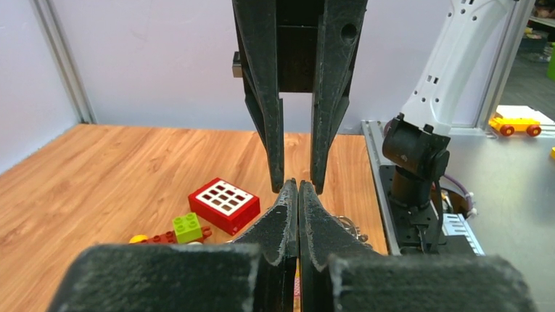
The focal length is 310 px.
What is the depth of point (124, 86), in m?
0.788
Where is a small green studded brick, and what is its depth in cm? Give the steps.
Position in the image: (186, 225)
Edge pixels: (175, 232), (199, 224)
Span in pixels = √((199 - 175)² + (232 - 224)²) = 25 px
Actual span ≈ 3.2 cm
Depth = focal length · actual span / span in pixels = 310 · 3.2 / 25 = 39.7 cm
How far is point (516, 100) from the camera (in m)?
3.068
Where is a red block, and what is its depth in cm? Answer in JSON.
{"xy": [223, 203], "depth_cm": 47.9}
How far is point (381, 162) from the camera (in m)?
0.640
